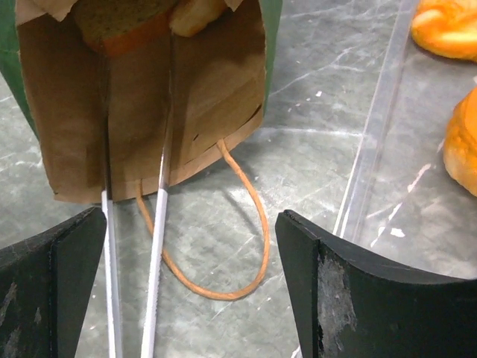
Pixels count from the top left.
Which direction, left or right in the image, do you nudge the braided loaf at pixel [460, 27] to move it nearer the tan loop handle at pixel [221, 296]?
Left
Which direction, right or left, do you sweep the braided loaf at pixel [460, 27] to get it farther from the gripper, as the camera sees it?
Right
